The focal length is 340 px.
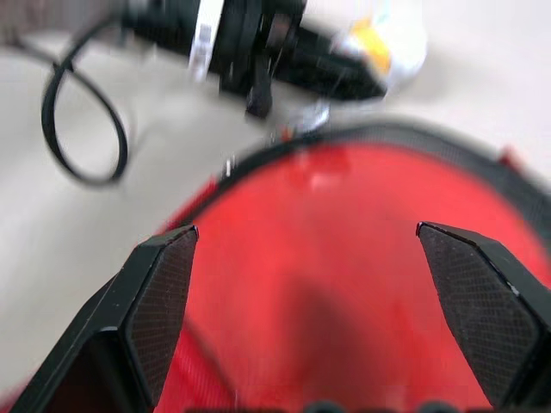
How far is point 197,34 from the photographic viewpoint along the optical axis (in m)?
0.169

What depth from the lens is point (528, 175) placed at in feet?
0.570

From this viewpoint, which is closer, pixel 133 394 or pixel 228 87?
pixel 133 394

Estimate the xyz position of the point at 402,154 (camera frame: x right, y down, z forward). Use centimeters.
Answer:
(7.2, -2.9, 18.9)

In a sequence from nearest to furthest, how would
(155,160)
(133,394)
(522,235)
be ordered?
1. (133,394)
2. (522,235)
3. (155,160)

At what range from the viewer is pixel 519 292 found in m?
0.063

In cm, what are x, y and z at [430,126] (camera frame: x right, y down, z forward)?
(9.8, -4.9, 21.0)

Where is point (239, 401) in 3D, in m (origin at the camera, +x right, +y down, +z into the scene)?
(-0.012, 0.074, 0.128)

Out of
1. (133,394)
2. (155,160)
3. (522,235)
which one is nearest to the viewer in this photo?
(133,394)

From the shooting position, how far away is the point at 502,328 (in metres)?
0.066

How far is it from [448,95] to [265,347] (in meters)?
0.196

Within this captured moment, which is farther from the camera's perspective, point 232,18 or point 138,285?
point 232,18

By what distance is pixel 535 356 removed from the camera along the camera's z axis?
0.197ft

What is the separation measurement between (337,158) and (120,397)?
157 millimetres

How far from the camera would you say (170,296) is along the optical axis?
3.10 inches

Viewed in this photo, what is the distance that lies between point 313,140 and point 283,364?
0.122m

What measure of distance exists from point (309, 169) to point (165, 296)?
0.128 meters

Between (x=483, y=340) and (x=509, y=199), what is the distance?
123 millimetres

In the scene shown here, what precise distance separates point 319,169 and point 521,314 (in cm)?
13.5

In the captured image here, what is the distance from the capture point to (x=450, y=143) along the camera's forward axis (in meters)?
0.189

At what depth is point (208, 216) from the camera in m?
0.175

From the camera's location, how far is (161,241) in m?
0.084
